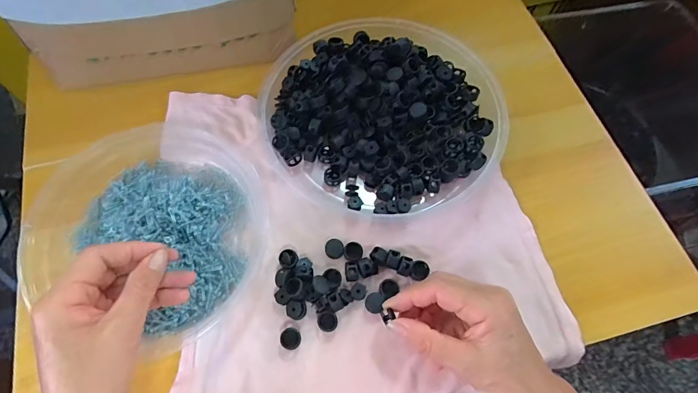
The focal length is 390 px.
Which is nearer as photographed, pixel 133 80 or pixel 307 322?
pixel 307 322

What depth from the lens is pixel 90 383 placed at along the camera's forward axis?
0.211m

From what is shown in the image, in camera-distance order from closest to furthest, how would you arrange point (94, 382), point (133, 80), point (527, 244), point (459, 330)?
point (94, 382) → point (459, 330) → point (527, 244) → point (133, 80)

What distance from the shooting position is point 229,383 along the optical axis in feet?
0.981

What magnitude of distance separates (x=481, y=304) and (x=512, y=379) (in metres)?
0.053

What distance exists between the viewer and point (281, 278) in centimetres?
32.8

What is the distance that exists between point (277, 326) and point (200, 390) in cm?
7.6

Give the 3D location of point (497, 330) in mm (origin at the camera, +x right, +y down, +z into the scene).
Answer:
(104, 94, 274)

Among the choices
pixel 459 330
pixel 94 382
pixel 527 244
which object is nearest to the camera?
pixel 94 382

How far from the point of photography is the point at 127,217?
33.0 cm

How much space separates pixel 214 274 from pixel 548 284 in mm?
293

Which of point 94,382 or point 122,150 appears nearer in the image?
point 94,382

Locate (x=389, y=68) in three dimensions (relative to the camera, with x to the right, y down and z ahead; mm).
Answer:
(40, -131, 404)

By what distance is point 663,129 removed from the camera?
79.7cm

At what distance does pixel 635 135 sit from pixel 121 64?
76.9 cm

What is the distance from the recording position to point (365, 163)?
0.376m

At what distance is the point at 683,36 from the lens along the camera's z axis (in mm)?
631

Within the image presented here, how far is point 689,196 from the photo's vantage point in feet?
2.315

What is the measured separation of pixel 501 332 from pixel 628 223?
0.825 feet

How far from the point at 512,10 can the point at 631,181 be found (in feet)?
0.873

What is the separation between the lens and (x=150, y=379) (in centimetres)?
30.2

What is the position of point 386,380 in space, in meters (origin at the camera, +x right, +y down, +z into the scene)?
(0.030, 0.150, 0.312)

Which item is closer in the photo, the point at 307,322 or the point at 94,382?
the point at 94,382
